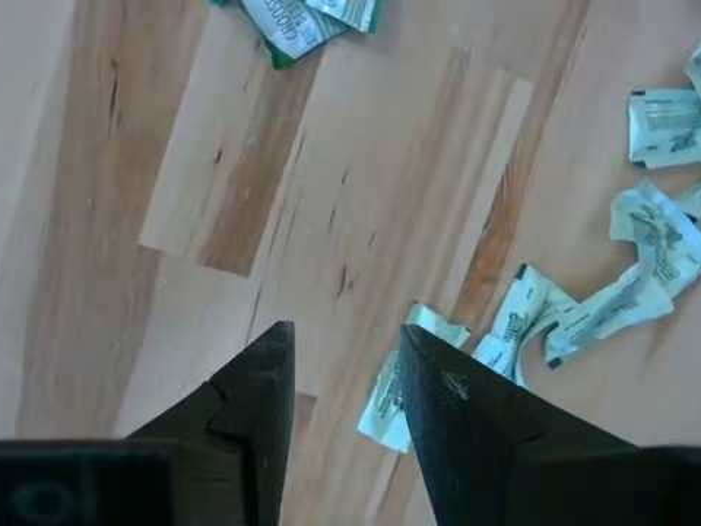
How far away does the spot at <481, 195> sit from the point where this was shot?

20.3 centimetres.

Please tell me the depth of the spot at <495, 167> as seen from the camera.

20.2 centimetres.

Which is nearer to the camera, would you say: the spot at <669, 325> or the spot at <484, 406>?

The spot at <484, 406>.

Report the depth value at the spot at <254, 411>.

6.6 centimetres.

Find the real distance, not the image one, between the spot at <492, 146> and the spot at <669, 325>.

12.5 centimetres.

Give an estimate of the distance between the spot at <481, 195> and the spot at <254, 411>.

16.0 centimetres.

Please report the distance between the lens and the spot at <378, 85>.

18.6 centimetres.

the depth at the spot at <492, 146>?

20.1 centimetres.

